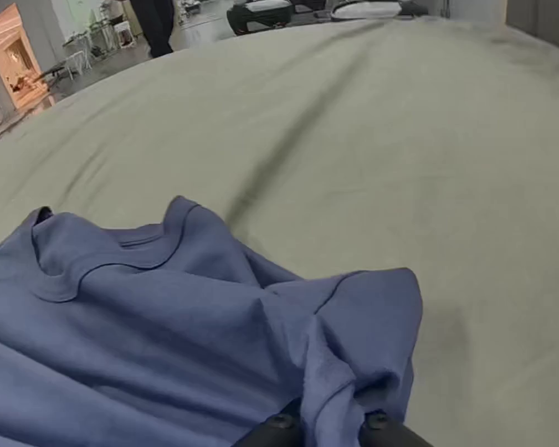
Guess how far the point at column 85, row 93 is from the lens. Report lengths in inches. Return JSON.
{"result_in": 28.1}

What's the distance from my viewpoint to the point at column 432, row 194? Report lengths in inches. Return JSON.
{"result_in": 7.2}

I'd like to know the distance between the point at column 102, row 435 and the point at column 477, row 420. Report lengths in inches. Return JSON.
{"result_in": 8.0}

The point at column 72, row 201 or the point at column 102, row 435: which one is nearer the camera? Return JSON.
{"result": "point at column 102, row 435"}

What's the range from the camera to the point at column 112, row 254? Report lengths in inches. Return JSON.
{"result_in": 7.7}

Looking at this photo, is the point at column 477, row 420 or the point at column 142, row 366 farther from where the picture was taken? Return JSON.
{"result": "point at column 142, row 366"}

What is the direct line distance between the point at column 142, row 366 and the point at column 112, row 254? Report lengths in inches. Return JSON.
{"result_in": 3.0}

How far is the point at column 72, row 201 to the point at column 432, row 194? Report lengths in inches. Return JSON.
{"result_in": 12.2}

